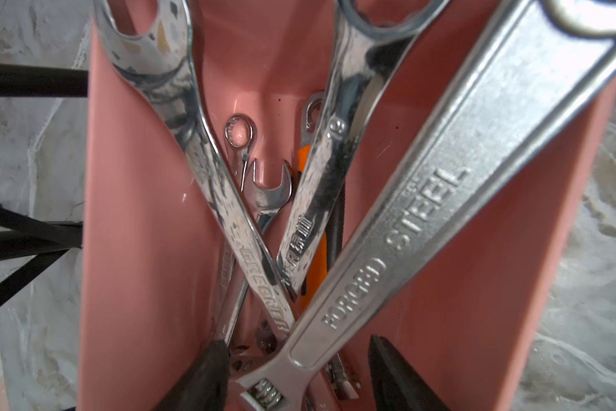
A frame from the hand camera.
Input: Under 77 millimeters from my fingertips to the slim wrench at (x=554, y=45)? Answer yes or no.
Output: No
Input: where's the chrome wrench at (x=266, y=200) from the tool tip, lateral vertical and depth
Tell me briefly.
Output: Roughly 22 millimeters left, 26 millimeters up and 80 millimeters forward.
